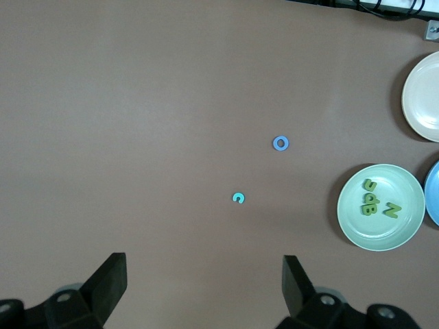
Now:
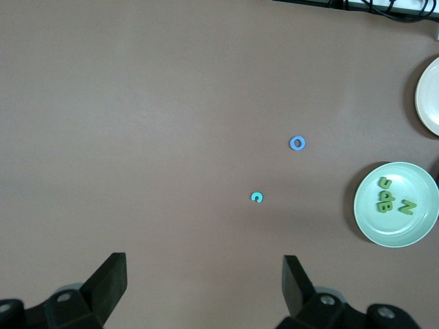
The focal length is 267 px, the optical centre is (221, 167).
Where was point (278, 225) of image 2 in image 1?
[260, 226]
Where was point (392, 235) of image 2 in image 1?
[376, 238]
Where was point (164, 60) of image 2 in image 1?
[145, 56]
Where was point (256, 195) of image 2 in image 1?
[238, 196]
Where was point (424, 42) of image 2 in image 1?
[412, 41]
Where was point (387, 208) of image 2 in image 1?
[371, 211]
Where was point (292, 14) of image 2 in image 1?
[277, 10]
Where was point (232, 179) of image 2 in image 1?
[213, 179]
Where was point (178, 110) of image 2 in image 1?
[159, 108]
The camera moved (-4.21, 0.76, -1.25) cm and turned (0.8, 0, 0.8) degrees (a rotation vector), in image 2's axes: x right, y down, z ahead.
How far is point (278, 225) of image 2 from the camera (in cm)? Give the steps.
Same point in image 1: (260, 226)
Lens distortion: small
With the camera's turn undone = (260, 226) rotated by (-0.8, 0, -0.8) degrees = (261, 229)
Parallax in x = 261 - 278 = -17 px
Pixels from centre = 261 - 221 = 40 px
Depth = (focal length * move right - pixels from centre * move ahead) / parallax = (267 * (-4.21) - 40 * (-1.25)) / (-17) = (-1124.07 - (-50)) / (-17) = -1074.07 / (-17) = 63.2 cm
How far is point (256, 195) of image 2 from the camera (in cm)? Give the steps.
Same point in image 1: (238, 196)
Lens distortion: small
With the camera's turn undone = (238, 196) rotated by (-0.8, 0, -0.8) degrees = (238, 200)
Parallax in x = 238 - 256 = -18 px
Pixels from centre = 238 - 221 = 17 px
Depth = (focal length * move right - pixels from centre * move ahead) / parallax = (267 * (-4.21) - 17 * (-1.25)) / (-18) = (-1124.07 - (-21.25)) / (-18) = -1102.82 / (-18) = 61.3 cm
